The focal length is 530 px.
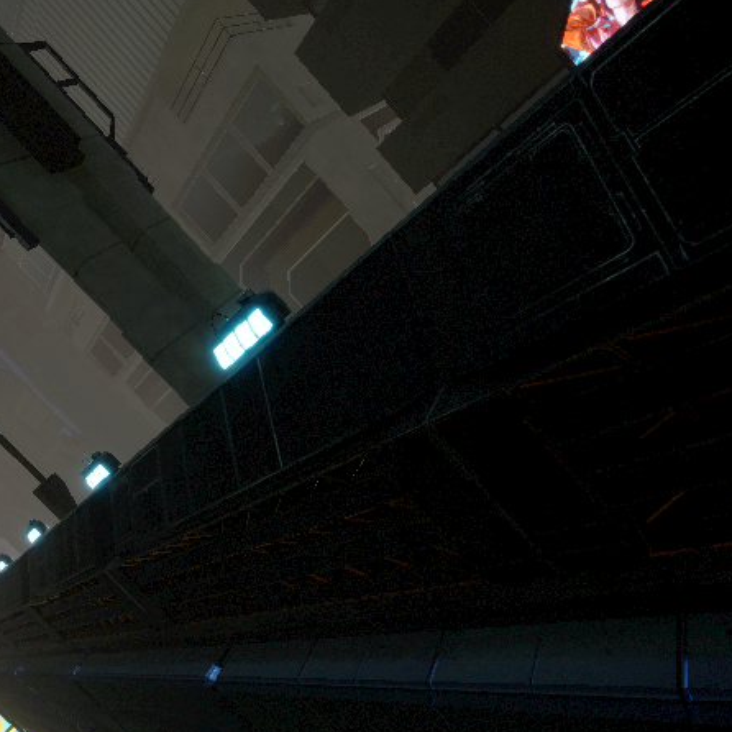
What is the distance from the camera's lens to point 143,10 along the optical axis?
17895mm

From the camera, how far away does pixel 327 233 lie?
20004 millimetres

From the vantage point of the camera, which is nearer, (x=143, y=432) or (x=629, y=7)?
(x=629, y=7)

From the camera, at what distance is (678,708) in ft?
7.80

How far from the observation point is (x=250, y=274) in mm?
23076

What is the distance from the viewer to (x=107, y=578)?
6955 mm

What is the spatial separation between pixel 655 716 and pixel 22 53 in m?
11.3

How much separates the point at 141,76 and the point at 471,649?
75.3 ft

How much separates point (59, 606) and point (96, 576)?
3310mm

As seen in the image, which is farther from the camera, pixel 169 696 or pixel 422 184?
pixel 422 184

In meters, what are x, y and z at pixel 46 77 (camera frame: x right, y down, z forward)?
(-5.45, -4.91, 8.28)

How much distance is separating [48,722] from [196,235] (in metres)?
18.5

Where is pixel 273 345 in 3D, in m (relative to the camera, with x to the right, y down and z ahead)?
(-0.71, -0.16, 3.87)

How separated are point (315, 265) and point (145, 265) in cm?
1270

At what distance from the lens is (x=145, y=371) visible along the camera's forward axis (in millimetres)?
31583

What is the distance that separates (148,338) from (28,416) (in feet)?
143

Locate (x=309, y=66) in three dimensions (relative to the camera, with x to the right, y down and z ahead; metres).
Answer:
(-1.40, -7.24, 12.15)

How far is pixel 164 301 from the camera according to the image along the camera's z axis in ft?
26.5

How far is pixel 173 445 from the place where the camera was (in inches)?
206

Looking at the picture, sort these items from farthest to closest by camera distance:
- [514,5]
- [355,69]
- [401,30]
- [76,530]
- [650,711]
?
[355,69], [401,30], [514,5], [76,530], [650,711]

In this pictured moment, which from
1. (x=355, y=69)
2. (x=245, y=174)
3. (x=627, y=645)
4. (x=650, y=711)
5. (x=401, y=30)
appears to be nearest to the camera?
(x=650, y=711)

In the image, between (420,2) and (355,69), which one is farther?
(355,69)

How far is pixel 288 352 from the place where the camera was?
3.73 m
